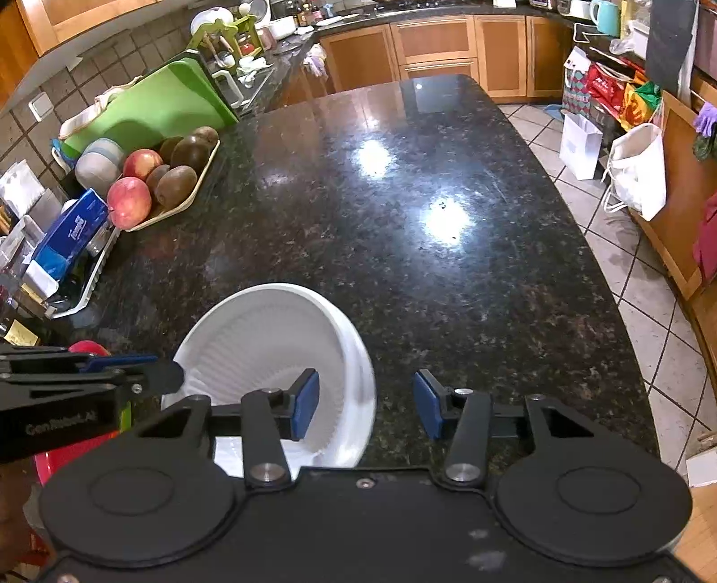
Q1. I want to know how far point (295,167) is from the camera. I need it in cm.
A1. 41.5

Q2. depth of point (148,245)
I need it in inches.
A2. 16.1

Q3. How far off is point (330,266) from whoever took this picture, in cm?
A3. 30.2

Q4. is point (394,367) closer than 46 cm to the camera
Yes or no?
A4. Yes.

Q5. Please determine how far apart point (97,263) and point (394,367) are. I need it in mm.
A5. 469

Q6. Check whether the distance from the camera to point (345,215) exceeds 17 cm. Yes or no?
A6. Yes.

